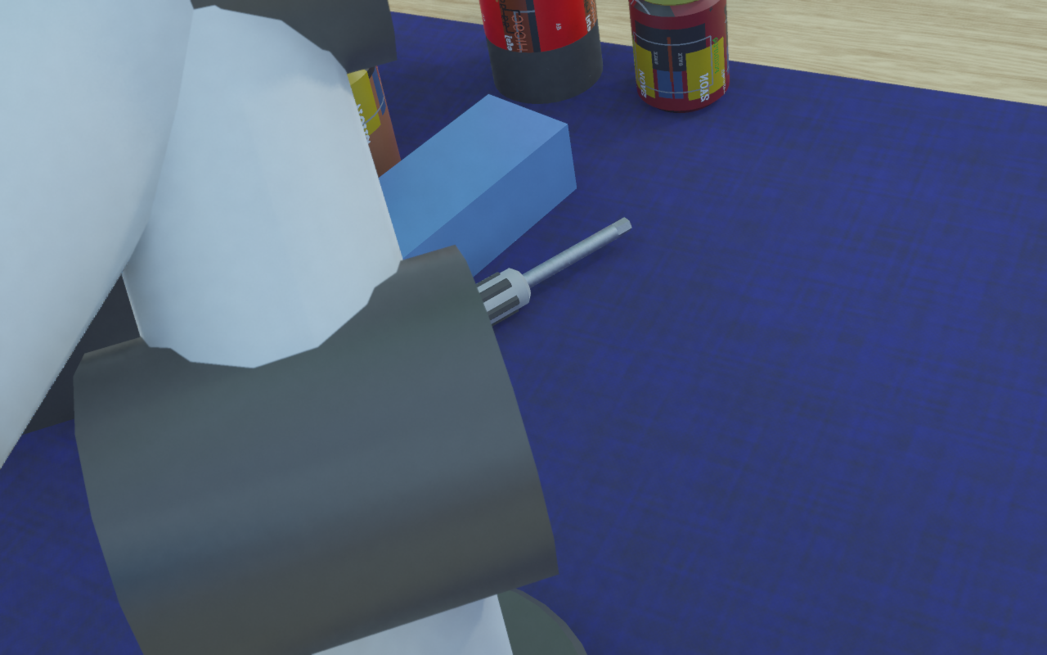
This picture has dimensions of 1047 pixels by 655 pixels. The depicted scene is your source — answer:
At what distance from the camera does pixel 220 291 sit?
0.370 metres

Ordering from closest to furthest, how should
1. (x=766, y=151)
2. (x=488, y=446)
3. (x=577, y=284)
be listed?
(x=488, y=446)
(x=577, y=284)
(x=766, y=151)

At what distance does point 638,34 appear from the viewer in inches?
32.15

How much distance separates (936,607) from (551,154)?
345 mm

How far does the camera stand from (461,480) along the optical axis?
0.362 metres

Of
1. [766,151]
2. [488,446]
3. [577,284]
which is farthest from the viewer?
[766,151]

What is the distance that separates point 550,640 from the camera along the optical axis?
535mm

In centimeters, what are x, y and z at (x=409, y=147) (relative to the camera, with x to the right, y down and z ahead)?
(-7.5, -11.8, 86.1)

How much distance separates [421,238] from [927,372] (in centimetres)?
27.4

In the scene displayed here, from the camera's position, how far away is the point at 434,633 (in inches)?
16.49

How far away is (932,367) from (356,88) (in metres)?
0.359

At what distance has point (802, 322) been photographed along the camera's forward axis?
69.5cm

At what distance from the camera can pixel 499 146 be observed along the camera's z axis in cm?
76.6

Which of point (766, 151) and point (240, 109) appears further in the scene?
point (766, 151)

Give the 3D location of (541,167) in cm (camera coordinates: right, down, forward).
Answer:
(1.1, -9.4, 76.9)

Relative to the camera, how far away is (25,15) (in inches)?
13.62

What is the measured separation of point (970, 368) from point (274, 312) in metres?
0.410

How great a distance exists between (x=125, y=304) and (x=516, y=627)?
0.282 m

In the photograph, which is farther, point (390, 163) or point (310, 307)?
point (390, 163)

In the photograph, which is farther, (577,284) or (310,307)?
(577,284)

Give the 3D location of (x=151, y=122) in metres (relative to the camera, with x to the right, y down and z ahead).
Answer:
(-0.103, -0.057, 0.362)

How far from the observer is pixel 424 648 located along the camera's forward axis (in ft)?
1.381

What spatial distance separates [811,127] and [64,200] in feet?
1.864
